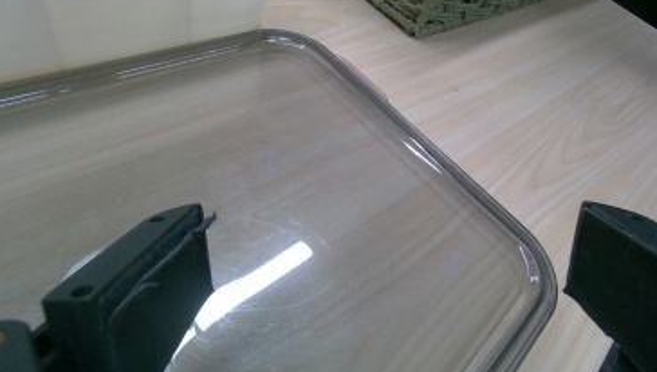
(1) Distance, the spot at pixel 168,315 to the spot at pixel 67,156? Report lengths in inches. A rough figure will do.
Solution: I'd say 4 inches.
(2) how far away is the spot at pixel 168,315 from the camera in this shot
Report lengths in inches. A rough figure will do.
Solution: It's roughly 3 inches from the lens.
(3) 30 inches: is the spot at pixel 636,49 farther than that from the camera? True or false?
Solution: false
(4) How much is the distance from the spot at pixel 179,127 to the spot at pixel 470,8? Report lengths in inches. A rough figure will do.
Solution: Close to 10 inches.
